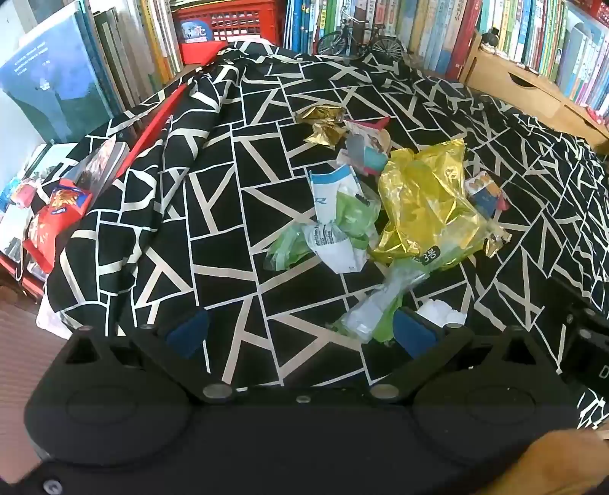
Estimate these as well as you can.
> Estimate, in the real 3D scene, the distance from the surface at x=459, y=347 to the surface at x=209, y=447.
6.8 cm.
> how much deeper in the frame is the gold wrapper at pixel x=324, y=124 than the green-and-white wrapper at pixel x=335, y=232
9.5 cm.
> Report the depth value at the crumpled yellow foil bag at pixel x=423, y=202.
29.4 cm.
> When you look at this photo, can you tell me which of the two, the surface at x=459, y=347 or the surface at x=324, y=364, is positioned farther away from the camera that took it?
The surface at x=324, y=364.
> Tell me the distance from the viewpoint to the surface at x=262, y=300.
27.8 cm.
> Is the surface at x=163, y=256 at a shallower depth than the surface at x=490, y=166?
Yes.
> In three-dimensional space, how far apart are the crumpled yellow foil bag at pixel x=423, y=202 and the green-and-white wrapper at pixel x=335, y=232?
11.5 cm.
